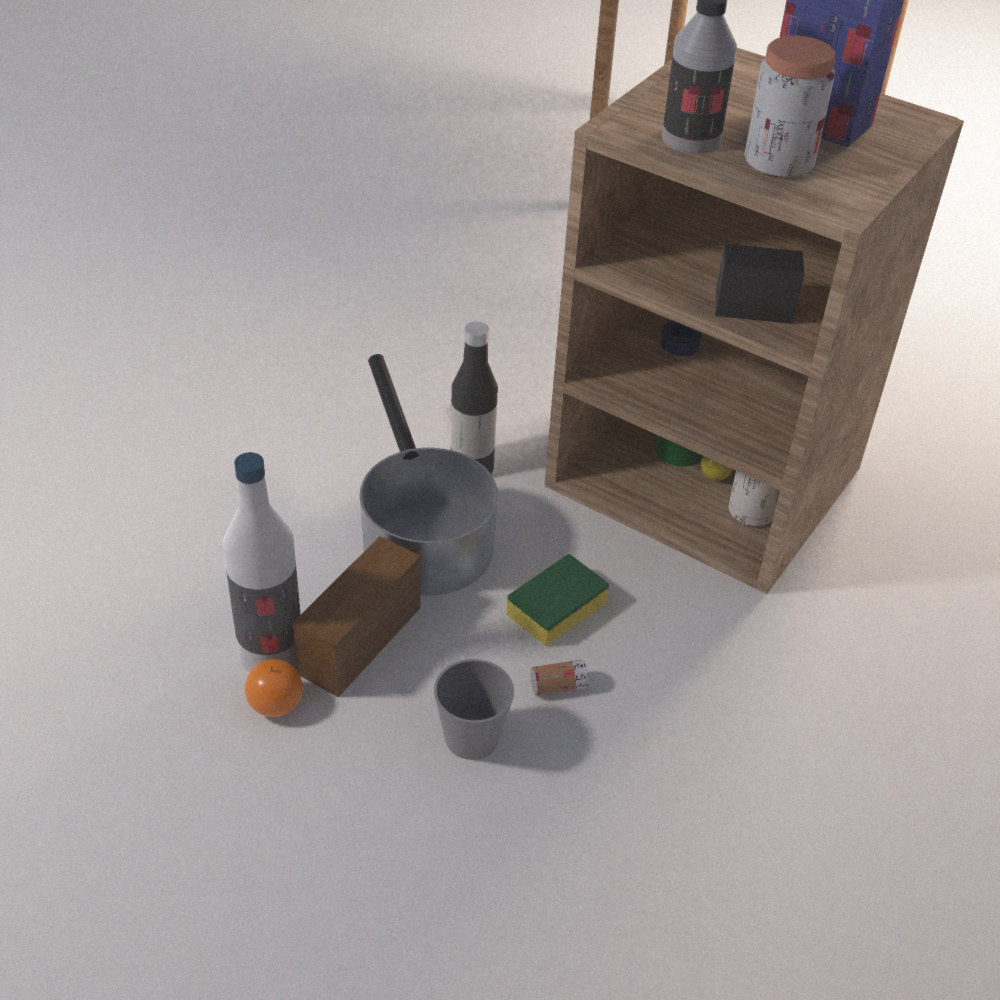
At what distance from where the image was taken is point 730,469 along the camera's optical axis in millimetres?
1801

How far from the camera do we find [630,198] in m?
1.624

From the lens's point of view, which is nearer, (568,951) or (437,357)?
(568,951)

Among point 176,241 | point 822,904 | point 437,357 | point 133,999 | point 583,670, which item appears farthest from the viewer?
point 176,241

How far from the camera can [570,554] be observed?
1687mm

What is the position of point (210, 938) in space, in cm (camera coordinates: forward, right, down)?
(133.4, -28.4, 43.0)

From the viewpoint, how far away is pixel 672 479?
5.974 ft

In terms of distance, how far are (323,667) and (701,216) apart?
2.328 feet

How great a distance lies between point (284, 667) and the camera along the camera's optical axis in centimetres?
151.1

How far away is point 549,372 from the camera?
2003 mm

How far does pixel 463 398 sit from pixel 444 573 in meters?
0.235

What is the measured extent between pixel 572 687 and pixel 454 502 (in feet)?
1.106

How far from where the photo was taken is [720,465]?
5.882 ft

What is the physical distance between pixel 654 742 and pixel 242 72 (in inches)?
67.22

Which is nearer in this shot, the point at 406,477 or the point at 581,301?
the point at 581,301

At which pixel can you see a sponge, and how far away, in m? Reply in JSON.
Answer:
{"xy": [557, 599], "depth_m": 1.631}

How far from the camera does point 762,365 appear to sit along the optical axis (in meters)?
1.732

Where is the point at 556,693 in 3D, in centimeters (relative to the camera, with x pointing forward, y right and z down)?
(157.1, 6.5, 22.3)
